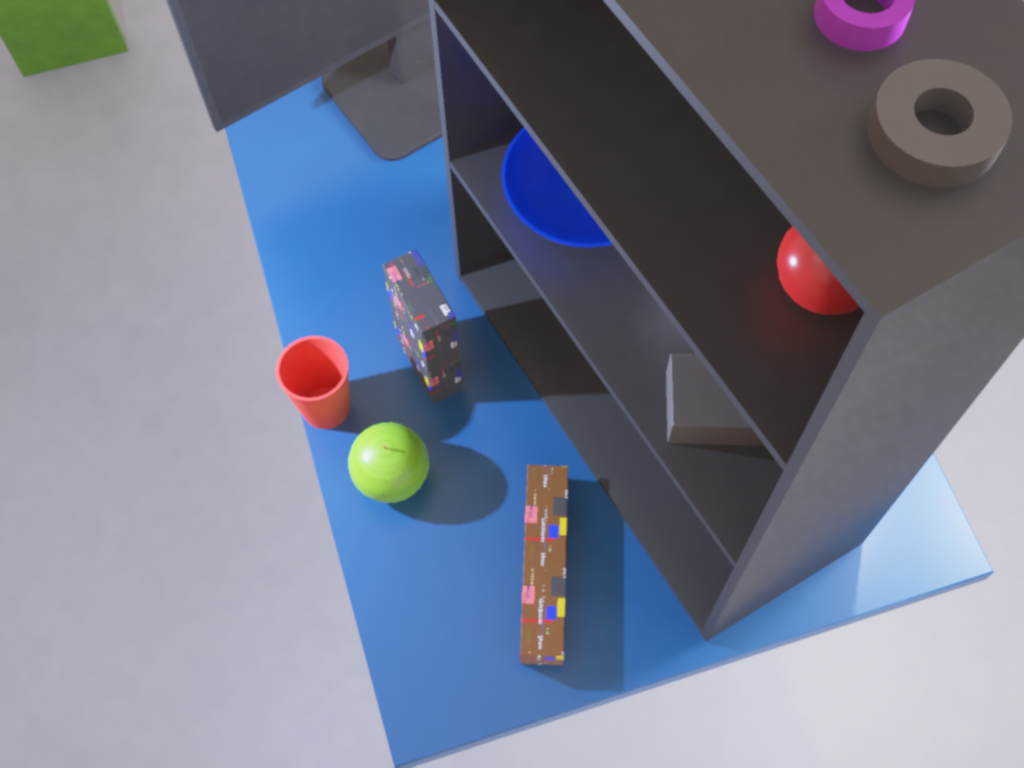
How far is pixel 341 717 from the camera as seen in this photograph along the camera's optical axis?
2110mm

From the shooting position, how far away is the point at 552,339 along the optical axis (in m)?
1.373

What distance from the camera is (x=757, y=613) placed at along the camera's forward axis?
1.244 meters

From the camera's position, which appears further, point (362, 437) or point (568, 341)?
point (568, 341)

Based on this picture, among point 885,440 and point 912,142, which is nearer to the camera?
point 912,142

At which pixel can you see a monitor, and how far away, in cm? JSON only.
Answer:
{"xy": [310, 44], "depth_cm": 136.1}

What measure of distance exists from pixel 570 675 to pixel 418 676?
0.152 metres

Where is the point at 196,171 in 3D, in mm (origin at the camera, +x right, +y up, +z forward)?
(-678, 456, 2614)

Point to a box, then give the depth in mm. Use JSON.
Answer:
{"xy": [544, 566], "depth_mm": 1231}

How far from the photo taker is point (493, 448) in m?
1.327

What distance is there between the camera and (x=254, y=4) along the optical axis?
4.147ft

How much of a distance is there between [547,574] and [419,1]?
0.680 meters

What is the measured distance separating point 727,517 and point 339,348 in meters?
0.456

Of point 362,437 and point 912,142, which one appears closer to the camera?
point 912,142

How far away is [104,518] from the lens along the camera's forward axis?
7.459ft

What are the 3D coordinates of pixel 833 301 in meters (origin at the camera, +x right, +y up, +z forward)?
(0.220, 0.056, 0.833)

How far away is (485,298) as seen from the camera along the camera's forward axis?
4.585 ft

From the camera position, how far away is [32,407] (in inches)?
93.50

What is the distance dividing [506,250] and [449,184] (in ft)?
0.603
